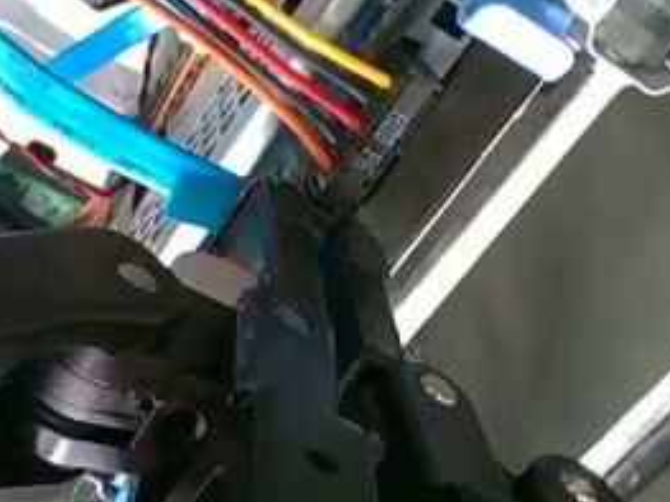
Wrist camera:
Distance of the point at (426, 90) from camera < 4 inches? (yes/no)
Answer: no
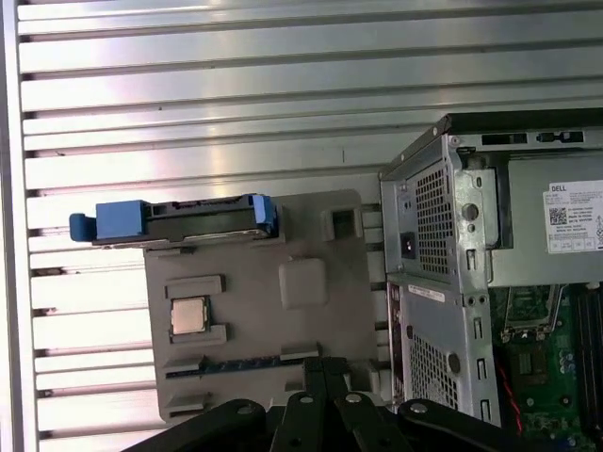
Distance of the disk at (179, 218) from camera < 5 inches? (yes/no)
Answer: no
